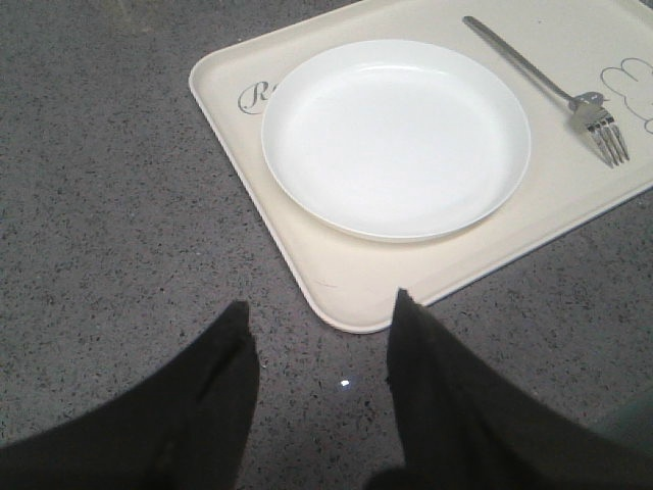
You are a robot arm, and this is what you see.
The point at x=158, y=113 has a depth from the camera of thirty-nine centimetres.
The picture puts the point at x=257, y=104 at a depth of thirty-nine centimetres.
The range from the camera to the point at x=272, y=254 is thirty-one centimetres.
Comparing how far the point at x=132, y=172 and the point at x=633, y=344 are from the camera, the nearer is the point at x=633, y=344.
